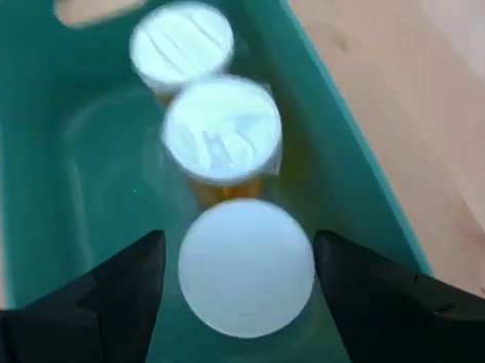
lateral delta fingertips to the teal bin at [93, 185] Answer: Something like 8.0cm left.
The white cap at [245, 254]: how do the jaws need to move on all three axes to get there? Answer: About 0.2cm right, 0.3cm down and 0.2cm back.
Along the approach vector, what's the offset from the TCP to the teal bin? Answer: Around 9.1cm to go.
